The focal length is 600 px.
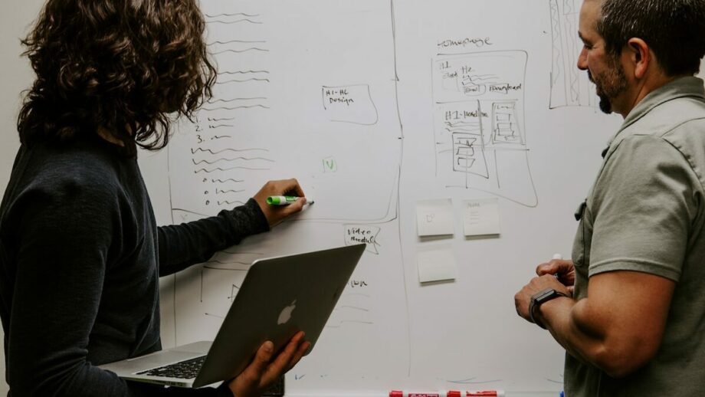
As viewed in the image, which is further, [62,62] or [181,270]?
[181,270]

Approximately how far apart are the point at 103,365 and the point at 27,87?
1.08m

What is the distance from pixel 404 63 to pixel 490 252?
53 centimetres

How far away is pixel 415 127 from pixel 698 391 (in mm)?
868

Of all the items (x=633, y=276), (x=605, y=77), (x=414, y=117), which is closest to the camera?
(x=633, y=276)

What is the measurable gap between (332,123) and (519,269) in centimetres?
61

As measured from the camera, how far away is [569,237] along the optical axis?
150 centimetres

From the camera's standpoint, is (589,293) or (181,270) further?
(181,270)

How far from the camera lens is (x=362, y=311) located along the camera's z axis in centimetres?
156

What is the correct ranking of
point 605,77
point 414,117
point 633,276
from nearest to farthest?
point 633,276 < point 605,77 < point 414,117

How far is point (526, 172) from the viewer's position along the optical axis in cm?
152

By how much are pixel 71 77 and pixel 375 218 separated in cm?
84

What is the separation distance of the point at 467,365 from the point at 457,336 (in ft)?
0.24

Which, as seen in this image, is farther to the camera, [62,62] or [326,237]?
[326,237]

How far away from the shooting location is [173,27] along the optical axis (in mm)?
1008

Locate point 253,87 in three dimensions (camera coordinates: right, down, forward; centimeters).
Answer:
(-27, -30, 162)

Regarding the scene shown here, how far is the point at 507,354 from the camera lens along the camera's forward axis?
1.51 m

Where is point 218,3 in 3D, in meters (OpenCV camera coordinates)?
(-0.36, -0.53, 1.64)

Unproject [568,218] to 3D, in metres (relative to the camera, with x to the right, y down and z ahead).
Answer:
(0.54, 0.05, 1.50)

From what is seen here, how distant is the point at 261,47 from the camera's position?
63.6 inches

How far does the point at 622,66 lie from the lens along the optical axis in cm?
103

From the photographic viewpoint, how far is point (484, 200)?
1.52 meters

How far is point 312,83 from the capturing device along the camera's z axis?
5.22 feet
